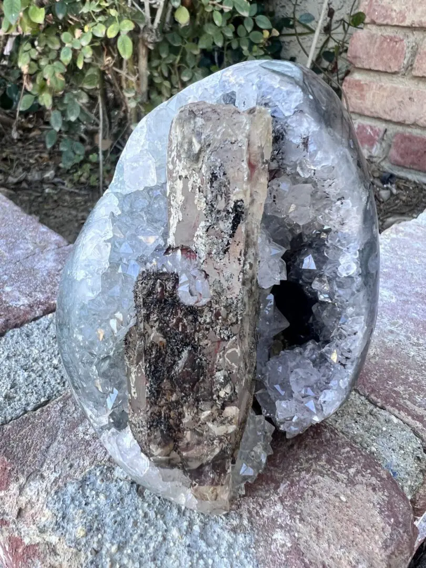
In camera coordinates, the red brick at pixel (377, 51) has a depth of 46.3 inches.
